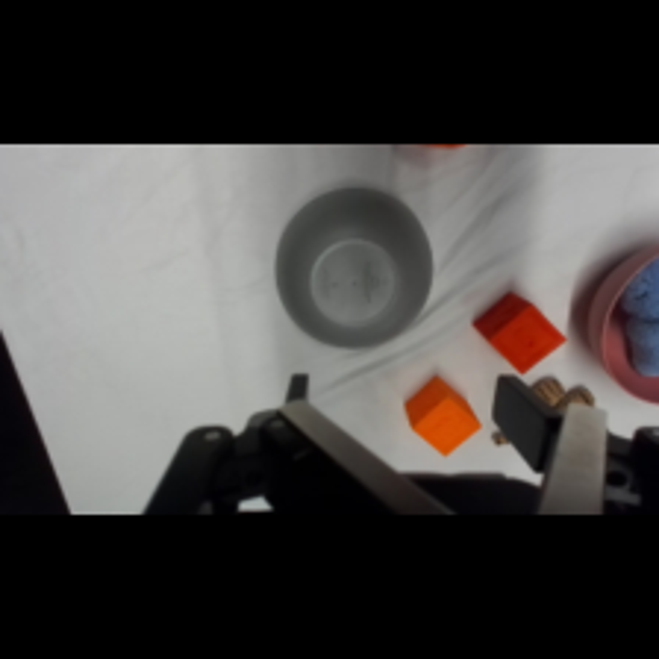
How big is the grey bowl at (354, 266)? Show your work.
Actual size ~ 15.9 cm
Opposite edges: (354, 189), (354, 345)
Size in pixels = 345 - 189 = 156 px
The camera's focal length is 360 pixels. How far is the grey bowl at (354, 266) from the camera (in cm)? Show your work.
Distance = focal length * actual size / size in pixels = 360 * 15.9 / 156 = 36.7 cm
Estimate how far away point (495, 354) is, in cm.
42.7
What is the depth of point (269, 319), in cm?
42.1
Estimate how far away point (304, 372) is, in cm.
44.1
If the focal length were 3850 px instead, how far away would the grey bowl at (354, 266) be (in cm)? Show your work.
Distance = focal length * actual size / size in pixels = 3850 * 15.9 / 156 = 392.4 cm
